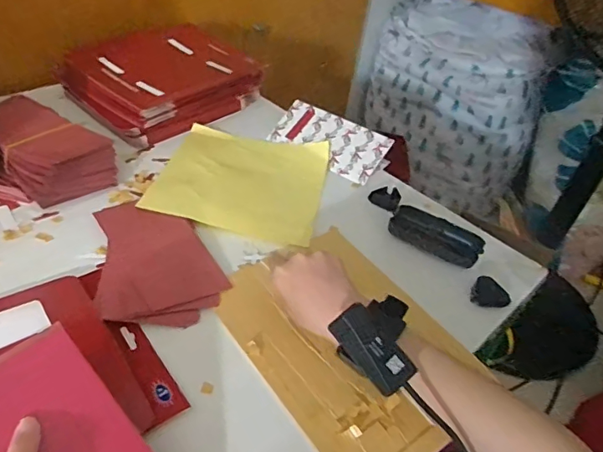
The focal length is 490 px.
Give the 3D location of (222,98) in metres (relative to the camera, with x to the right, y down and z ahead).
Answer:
(-0.127, -0.205, 0.790)

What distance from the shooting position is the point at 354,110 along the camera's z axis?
156.4 cm

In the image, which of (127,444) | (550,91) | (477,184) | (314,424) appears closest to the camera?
(127,444)

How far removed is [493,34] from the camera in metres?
1.343

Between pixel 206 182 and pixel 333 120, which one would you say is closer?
pixel 206 182

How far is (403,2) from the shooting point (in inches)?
57.33

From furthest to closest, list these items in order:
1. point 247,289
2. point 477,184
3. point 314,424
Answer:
point 477,184 → point 247,289 → point 314,424

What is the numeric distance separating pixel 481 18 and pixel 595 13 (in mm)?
575

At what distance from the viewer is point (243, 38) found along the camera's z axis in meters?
1.085

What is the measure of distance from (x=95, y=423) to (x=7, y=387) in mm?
65

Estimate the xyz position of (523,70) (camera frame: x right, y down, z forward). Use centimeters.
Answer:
(55.3, -38.8, 127.5)

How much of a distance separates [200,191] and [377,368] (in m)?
0.345

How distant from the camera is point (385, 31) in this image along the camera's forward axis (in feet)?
4.789

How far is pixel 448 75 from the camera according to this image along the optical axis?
135.3 cm

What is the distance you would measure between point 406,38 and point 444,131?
0.289 m

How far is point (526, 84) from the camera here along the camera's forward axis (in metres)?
1.302

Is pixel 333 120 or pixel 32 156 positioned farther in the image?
pixel 333 120

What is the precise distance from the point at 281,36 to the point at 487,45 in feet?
1.781

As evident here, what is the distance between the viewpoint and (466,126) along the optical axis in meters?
1.417

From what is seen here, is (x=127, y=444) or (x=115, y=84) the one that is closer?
(x=127, y=444)

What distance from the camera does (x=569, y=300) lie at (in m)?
1.307

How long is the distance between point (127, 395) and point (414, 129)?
127.2 centimetres

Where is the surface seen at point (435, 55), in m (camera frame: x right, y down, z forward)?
(0.366, -0.468, 1.387)
